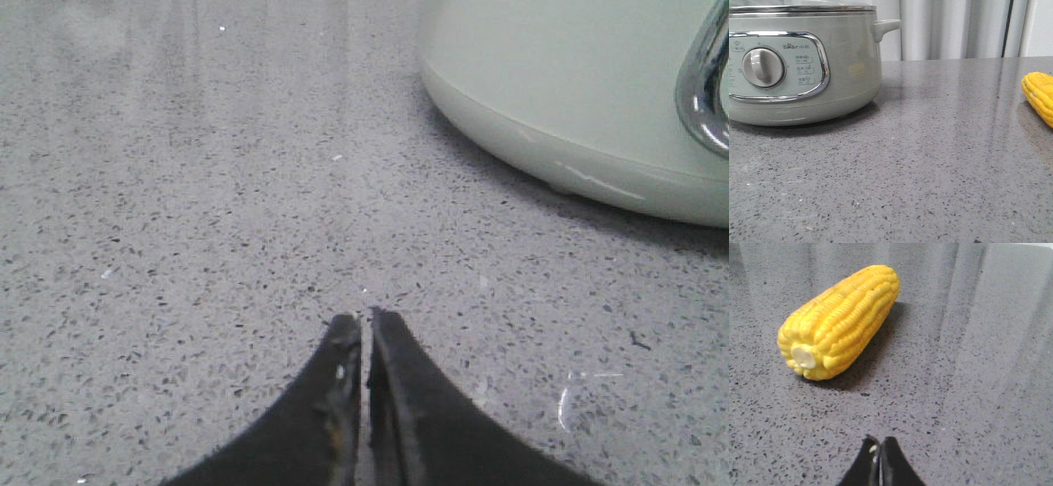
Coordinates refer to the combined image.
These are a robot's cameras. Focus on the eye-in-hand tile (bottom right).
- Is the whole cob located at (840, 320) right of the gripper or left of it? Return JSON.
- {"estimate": "left"}
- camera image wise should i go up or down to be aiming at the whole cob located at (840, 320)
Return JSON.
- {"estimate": "up"}
